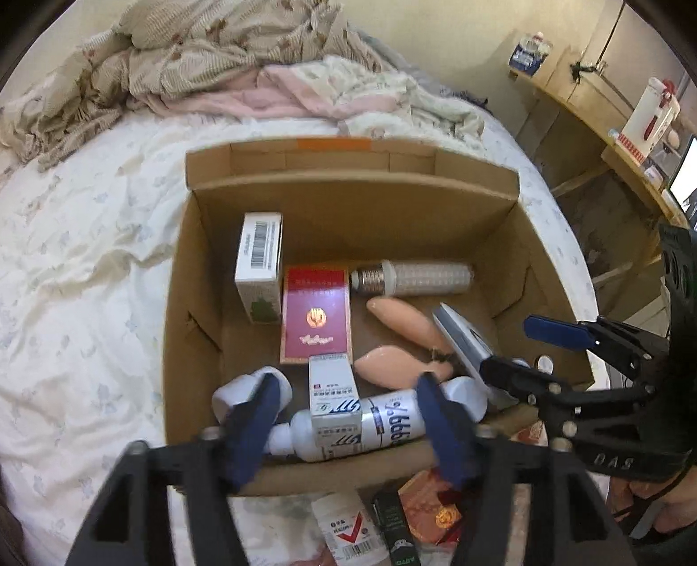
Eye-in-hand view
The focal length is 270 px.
depth of the dark tube at pixel x=398, y=535
Reply in plain English.
The distance from the camera to the dark tube at pixel x=398, y=535 is 0.12 meters.
distance from camera to the red packet at pixel x=315, y=314? Reply in plain English.
Looking through the camera, the red packet at pixel x=315, y=314 is about 0.20 meters away.
How far from the camera would you say the red tick at pixel x=347, y=531 is? Reply in plain English.
Seen from the camera, the red tick at pixel x=347, y=531 lies at a depth of 0.11 meters.
depth of the barcoded carton at pixel x=260, y=259
Reply in plain English.
The distance from the camera to the barcoded carton at pixel x=260, y=259 is 0.16 meters.
From the dark tube at pixel x=398, y=535, how far is the red packet at pixel x=315, y=314? Reply in plain English.
From the dark tube at pixel x=398, y=535 to the red packet at pixel x=315, y=314 it is 0.17 meters.
Say the depth of the surface at x=504, y=293. Reply in plain English.
The surface at x=504, y=293 is at a depth of 0.24 meters.
The LED corn bulb at pixel x=414, y=279 from the red tick at pixel x=347, y=531, distance? Reply in plain English.
distance from the LED corn bulb at pixel x=414, y=279 to the red tick at pixel x=347, y=531 is roughly 0.20 meters
I want to know how far the barcoded carton at pixel x=260, y=259 is from the surface at x=504, y=293. Reply in plain English.
Between the barcoded carton at pixel x=260, y=259 and the surface at x=504, y=293, the distance is 0.22 meters.
